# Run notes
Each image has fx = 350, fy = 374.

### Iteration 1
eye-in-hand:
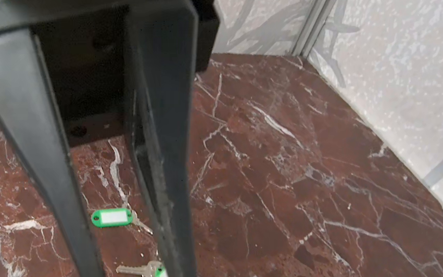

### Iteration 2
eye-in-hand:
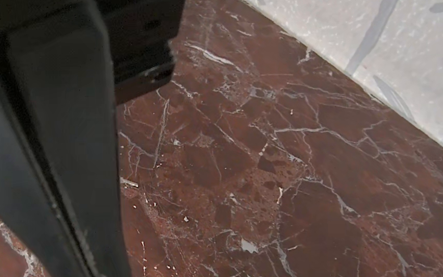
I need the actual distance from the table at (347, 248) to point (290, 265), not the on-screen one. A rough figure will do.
79 mm
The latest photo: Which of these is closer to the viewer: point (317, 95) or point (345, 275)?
Point (345, 275)
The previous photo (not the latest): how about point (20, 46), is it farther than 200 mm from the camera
No
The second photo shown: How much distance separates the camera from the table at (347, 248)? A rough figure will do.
456 mm
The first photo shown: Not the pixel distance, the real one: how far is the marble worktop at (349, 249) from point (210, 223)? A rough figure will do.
175 mm
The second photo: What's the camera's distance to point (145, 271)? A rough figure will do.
366 mm
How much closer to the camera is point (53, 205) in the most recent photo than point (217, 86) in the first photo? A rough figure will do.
606 mm
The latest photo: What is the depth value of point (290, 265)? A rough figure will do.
420 mm
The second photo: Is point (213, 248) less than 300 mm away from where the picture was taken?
No
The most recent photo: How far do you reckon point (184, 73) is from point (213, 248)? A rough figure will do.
319 mm
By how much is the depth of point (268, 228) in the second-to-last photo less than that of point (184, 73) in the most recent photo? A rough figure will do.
171 mm
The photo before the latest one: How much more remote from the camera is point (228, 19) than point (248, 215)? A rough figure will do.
352 mm
